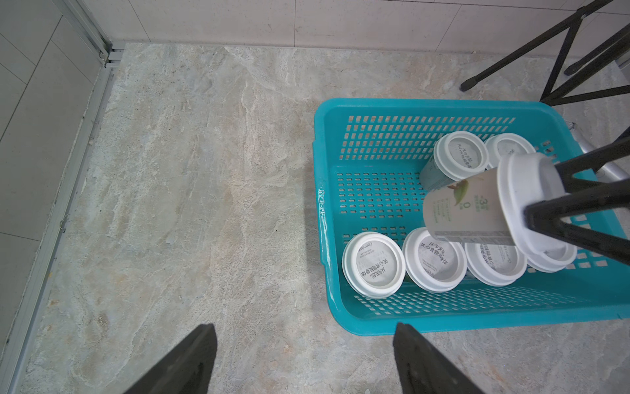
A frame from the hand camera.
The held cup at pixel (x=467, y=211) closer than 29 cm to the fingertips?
yes

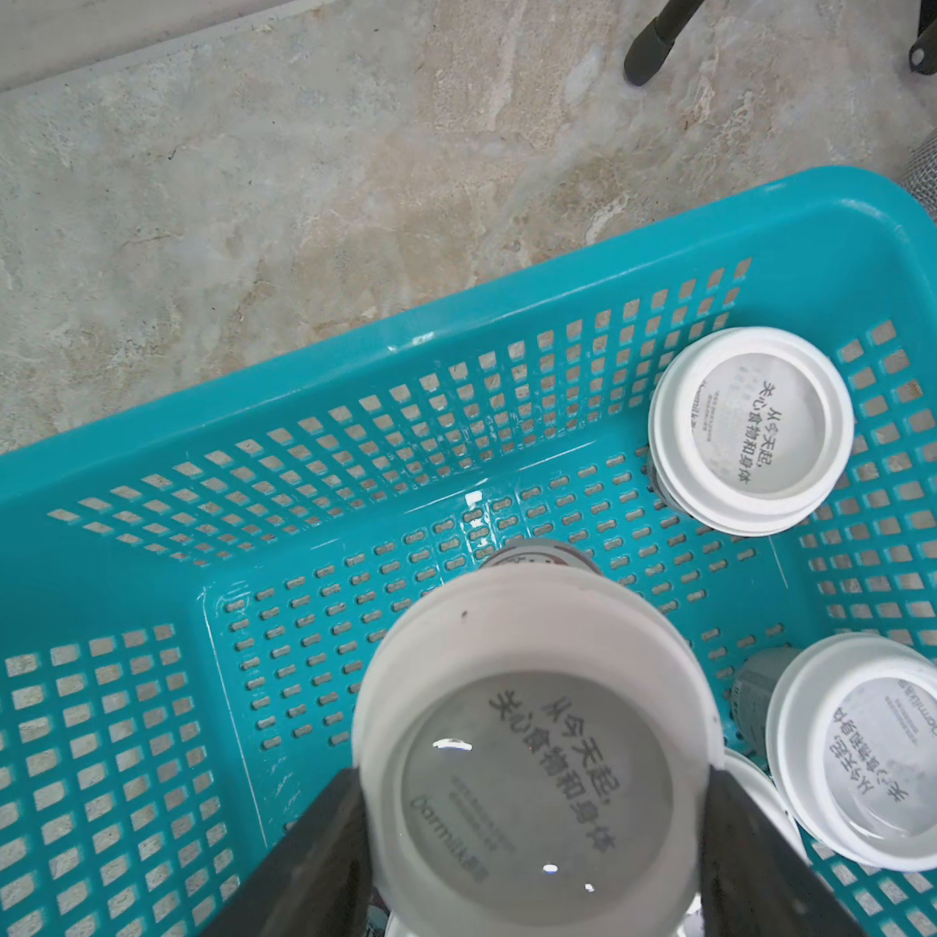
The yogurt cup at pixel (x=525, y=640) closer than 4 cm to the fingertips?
yes

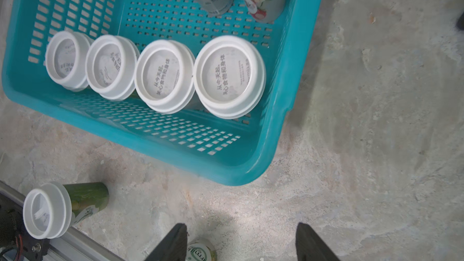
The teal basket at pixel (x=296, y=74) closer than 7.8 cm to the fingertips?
no

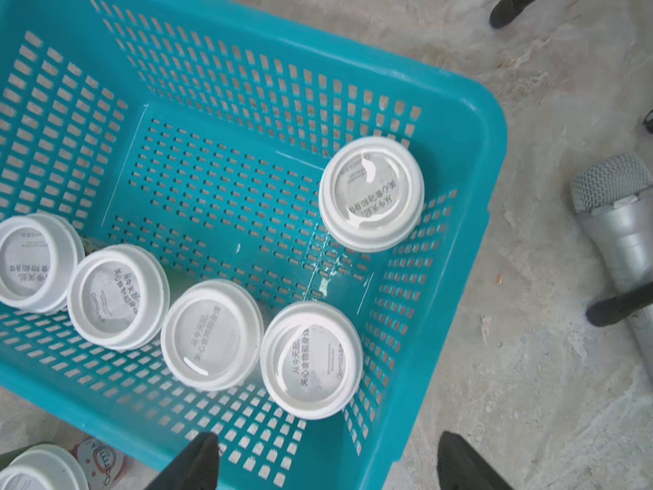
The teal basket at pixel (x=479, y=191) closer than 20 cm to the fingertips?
yes

